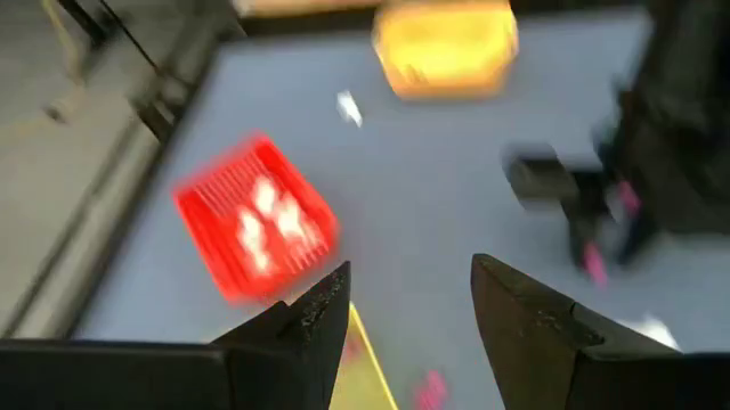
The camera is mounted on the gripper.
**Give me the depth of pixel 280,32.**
570 mm

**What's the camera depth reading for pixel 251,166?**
402 mm

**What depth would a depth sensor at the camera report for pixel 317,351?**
70 mm

